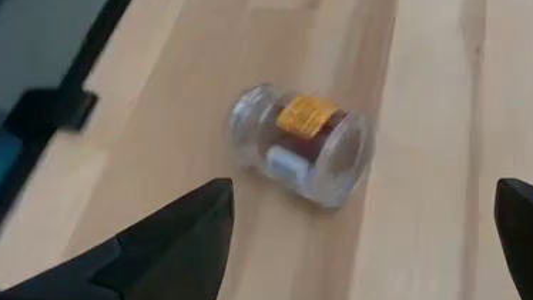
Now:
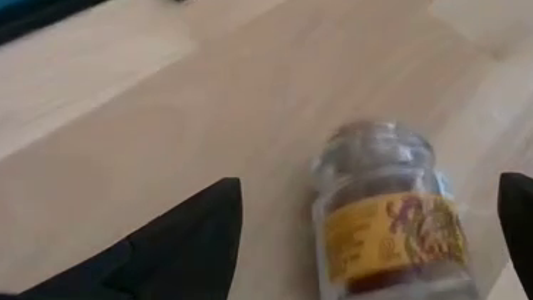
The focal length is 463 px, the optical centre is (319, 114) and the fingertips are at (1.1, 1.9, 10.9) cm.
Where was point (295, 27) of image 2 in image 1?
[165, 91]
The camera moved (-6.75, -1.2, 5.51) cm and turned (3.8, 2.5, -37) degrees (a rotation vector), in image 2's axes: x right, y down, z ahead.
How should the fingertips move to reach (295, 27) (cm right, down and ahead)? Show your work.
In image 1: (165, 91)
Lens distortion: small
With the camera's turn undone = (165, 91) rotated by (-3.8, -2.5, 37) degrees = (181, 25)
Disparity in x = 181 - 295 = -114 px
Pixels from centre = 181 - 319 = -138 px
Depth = (focal length * move right - pixels from centre * move ahead) / disparity = (463 * (-6.75) - (-138) * 5.51) / (-114) = (-3125.25 - (-760.38)) / (-114) = -2364.87 / (-114) = 20.7 cm
Right of the camera = (x - centre x) * depth / focal length = (295 - 319) * 20.7 / 463 = -1.1 cm
Down from the camera = (y - centre y) * depth / focal length = (27 - 114) * 20.7 / 463 = -3.9 cm
From the fingertips = (right, down, depth) - fingertips = (-1.1, -3.9, 20.7) - (1.1, 1.9, 10.9) = (-2.2, -5.8, 9.8) cm
Is that point where the fingertips would close? no
